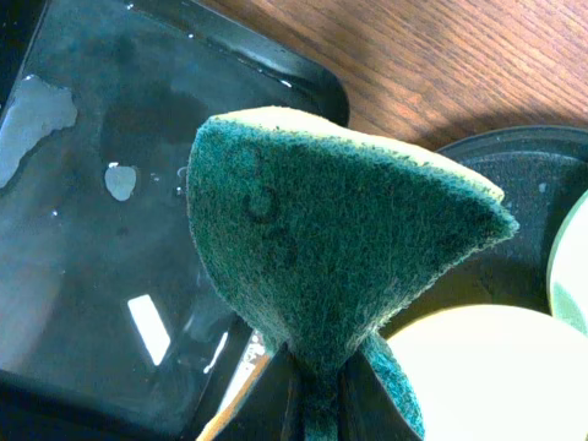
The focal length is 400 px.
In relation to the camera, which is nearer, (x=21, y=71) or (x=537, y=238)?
(x=21, y=71)

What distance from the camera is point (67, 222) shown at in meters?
0.25

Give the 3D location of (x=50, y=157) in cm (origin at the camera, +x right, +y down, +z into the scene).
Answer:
(-14.3, -3.7, 24.2)

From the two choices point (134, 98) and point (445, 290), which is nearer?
point (134, 98)

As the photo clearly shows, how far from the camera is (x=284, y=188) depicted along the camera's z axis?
0.08 metres

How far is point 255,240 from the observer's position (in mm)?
85

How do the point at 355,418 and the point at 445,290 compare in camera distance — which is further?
the point at 445,290

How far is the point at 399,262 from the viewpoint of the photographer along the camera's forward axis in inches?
3.14

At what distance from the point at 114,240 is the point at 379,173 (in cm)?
21.8

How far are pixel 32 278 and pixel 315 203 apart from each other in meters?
0.24

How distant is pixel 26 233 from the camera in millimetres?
246

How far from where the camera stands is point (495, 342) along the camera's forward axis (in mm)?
246

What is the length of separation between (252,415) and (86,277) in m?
0.23

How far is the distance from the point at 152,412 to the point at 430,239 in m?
0.26

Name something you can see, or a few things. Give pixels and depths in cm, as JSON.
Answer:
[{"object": "green sponge", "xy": [322, 239], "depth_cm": 8.0}]

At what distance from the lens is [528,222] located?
275mm

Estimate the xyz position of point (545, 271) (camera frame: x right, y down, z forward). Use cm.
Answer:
(18.7, 3.8, 28.2)

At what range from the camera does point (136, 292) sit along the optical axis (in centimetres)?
25.8
